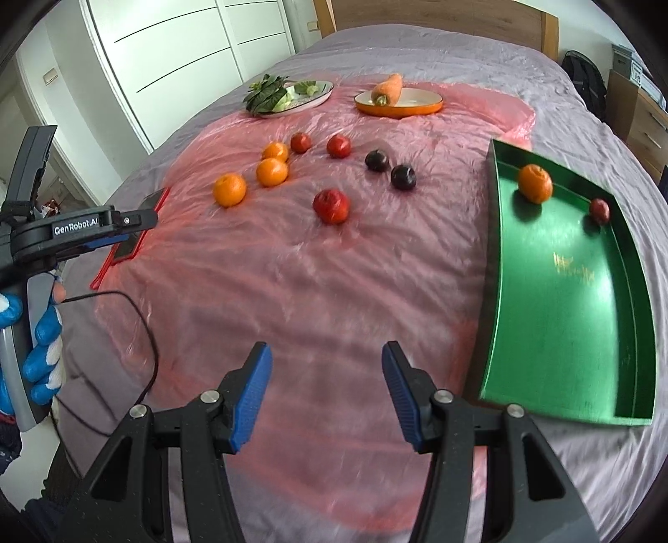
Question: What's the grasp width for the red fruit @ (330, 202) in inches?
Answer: 1.4 inches

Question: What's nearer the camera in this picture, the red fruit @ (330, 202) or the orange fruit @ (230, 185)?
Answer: the red fruit

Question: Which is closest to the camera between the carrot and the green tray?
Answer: the green tray

